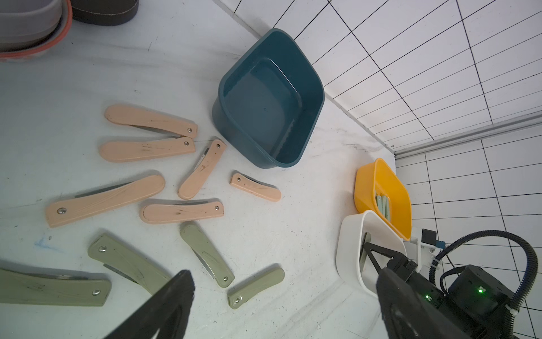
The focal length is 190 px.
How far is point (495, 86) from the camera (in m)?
0.498
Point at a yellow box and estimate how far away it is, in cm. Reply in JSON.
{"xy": [373, 174], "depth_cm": 49.2}
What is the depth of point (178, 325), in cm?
8.3
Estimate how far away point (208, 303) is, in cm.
25.2
